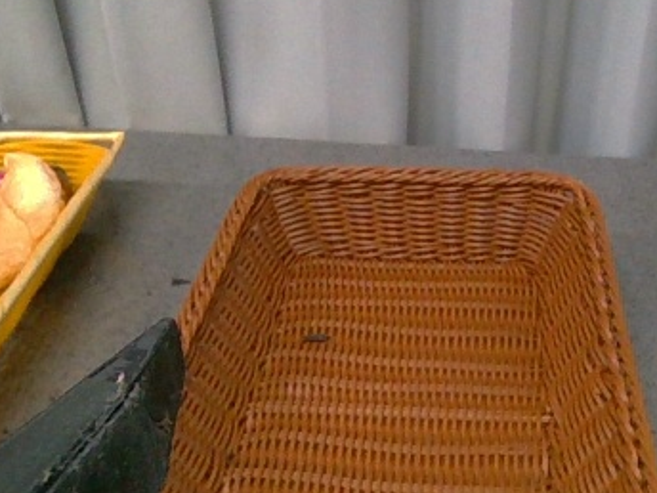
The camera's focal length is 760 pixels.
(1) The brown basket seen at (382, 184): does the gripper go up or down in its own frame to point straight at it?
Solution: Down
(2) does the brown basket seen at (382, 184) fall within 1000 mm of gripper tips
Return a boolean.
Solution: True
